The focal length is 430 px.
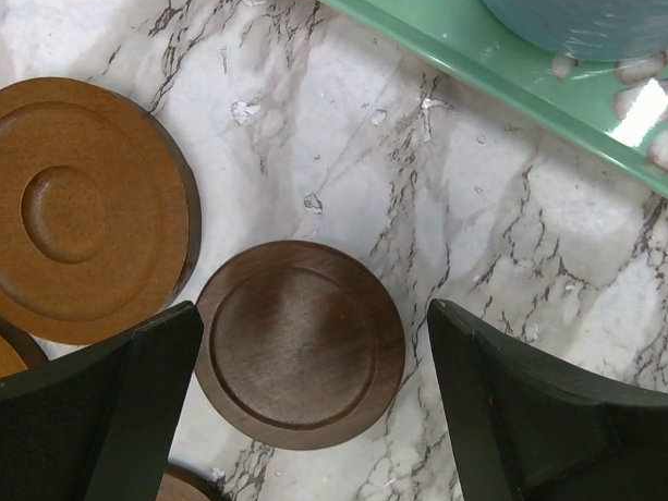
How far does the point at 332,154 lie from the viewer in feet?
0.549

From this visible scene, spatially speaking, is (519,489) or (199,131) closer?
(519,489)

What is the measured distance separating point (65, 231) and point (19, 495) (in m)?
0.141

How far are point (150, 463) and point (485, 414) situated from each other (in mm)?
83

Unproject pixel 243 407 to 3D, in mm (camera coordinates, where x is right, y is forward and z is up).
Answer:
(-39, 181, -67)

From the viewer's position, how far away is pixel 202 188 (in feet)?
0.577

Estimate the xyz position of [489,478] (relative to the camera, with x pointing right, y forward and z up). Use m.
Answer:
(0.035, 0.093, -0.051)

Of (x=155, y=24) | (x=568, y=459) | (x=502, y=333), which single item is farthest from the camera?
(x=155, y=24)

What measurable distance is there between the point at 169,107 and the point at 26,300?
0.104m

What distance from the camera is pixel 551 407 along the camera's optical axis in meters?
0.067

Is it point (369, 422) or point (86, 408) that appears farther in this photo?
point (369, 422)

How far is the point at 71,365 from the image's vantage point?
0.286 feet

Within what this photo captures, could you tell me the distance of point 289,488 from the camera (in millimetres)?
191

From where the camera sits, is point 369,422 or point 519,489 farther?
point 369,422

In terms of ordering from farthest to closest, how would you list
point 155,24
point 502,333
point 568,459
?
1. point 155,24
2. point 502,333
3. point 568,459

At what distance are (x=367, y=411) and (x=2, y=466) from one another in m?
0.135

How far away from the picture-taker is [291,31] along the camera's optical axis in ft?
0.534

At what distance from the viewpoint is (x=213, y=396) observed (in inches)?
7.16

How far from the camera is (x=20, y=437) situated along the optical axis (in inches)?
2.46

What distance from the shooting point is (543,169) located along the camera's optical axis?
159 mm

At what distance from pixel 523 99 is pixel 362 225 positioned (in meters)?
0.072

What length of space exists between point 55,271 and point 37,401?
0.444 ft

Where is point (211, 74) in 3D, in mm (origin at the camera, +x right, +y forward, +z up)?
(-48, 169, 69)
